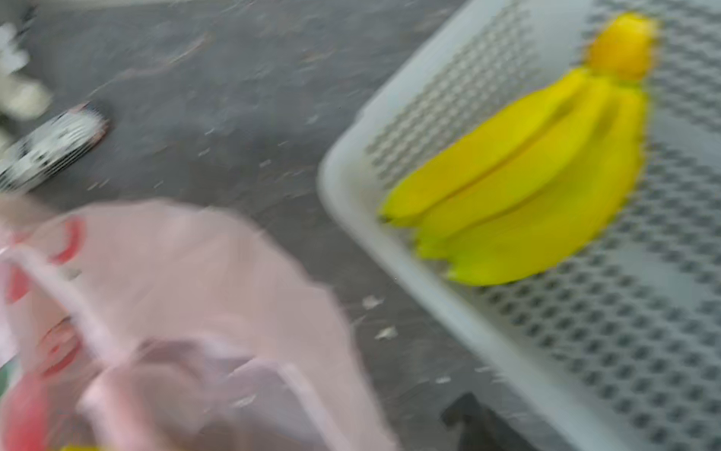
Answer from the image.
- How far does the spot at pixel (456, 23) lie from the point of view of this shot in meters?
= 0.389
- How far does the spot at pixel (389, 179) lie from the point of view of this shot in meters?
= 0.391
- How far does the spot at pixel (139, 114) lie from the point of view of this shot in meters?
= 0.545
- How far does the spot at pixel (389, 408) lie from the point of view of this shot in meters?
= 0.401
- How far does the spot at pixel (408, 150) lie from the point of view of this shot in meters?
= 0.396
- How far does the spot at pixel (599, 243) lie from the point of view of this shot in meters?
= 0.421
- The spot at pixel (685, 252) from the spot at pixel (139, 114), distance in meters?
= 0.495
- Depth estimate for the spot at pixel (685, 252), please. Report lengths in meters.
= 0.410
